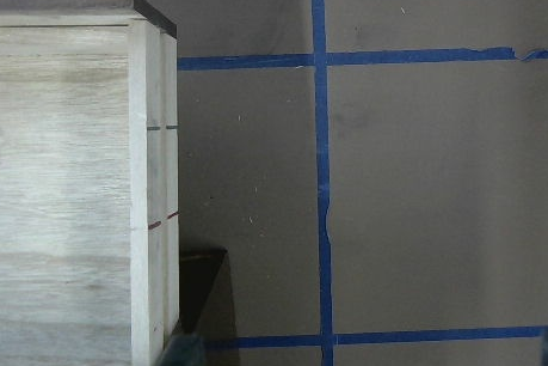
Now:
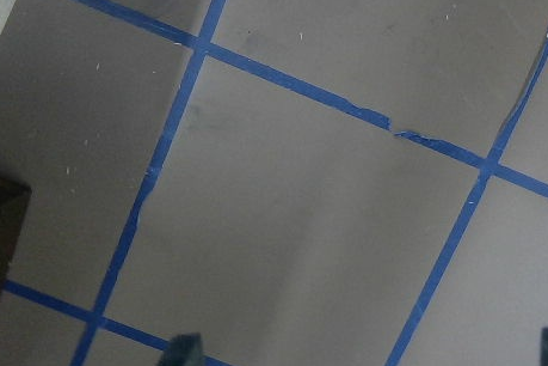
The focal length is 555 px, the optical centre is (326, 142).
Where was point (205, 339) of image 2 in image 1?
[428, 315]
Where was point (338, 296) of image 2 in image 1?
[532, 226]
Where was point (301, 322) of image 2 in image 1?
[508, 264]
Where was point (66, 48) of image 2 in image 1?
[206, 115]
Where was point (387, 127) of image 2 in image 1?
[513, 56]
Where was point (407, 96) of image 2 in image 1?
[520, 20]
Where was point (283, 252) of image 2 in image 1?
[466, 209]
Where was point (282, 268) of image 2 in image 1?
[471, 224]
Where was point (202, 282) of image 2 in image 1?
[406, 267]
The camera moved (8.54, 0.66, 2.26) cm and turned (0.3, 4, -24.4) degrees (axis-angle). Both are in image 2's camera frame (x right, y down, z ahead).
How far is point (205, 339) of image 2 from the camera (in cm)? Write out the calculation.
In image 1: (428, 315)
Lens distortion: small
Without the rotation = (428, 315) rotated by (-0.3, -4, 24.4) degrees = (309, 336)
Disparity in x = 309 - 205 = 104 px
Pixels from centre = 309 - 326 = -17 px
Depth = (focal length * move right - pixels from centre * move ahead) / disparity = (555 * 8.54 - (-17) * 2.26) / 104 = (4739.7 - (-38.42)) / 104 = 4778.12 / 104 = 45.9 cm
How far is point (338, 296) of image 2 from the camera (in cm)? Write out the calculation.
In image 1: (532, 226)
Lens distortion: small
Without the rotation = (532, 226) rotated by (-0.3, -4, 24.4) degrees = (438, 295)
Disparity in x = 438 - 338 = 100 px
Pixels from centre = 438 - 326 = 112 px
Depth = (focal length * move right - pixels from centre * move ahead) / disparity = (555 * 8.54 - 112 * 2.26) / 100 = (4739.7 - 253.12) / 100 = 4486.58 / 100 = 44.9 cm
